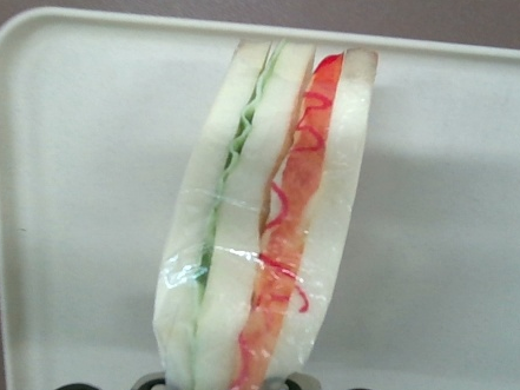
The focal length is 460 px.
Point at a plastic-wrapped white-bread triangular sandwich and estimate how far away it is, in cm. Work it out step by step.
Position in the image: (267, 193)
Edges: (168, 239), (335, 279)
Size in pixels = sqrt((335 - 168)^2 + (279 - 239)^2) = 172 px
Actual size ≈ 4.3 cm
Depth = focal length * actual size / size in pixels = 460 * 4.3 / 172 = 11.5 cm
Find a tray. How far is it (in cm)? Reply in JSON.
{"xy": [104, 99], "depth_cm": 21.1}
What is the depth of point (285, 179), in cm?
11.8
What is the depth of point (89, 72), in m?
0.208
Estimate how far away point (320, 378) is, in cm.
24.4
